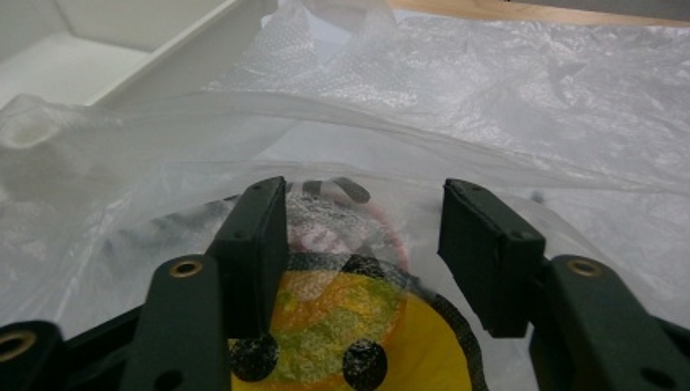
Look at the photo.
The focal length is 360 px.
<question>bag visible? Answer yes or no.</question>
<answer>yes</answer>
